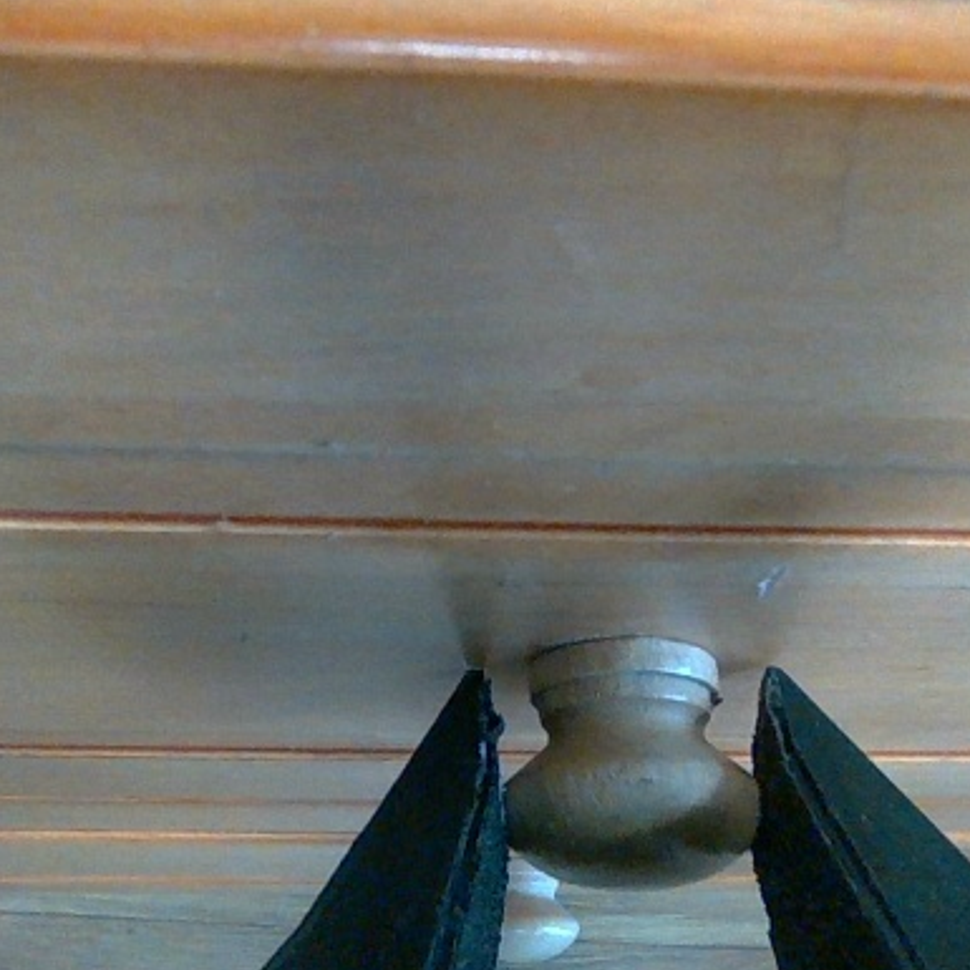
| the knob seen at (628, 802) width | 1.7 cm |
| the knob seen at (628, 802) distance from lens | 8.4 cm |
